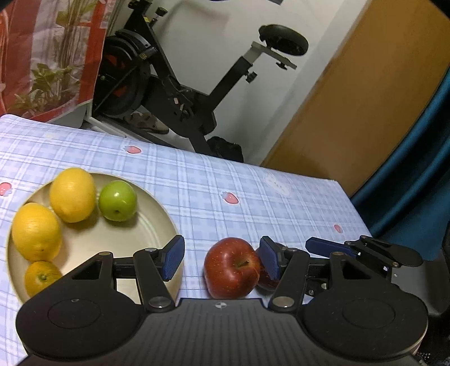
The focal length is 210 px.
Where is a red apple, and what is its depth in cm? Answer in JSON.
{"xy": [231, 267], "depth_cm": 18.8}
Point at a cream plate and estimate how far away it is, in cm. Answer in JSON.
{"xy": [146, 213], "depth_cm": 24.0}
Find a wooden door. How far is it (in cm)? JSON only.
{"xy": [351, 107], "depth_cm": 44.9}
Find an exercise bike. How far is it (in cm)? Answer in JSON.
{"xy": [180, 93], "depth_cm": 67.9}
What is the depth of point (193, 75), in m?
1.05
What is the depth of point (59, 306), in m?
0.04
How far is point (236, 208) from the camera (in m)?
0.33
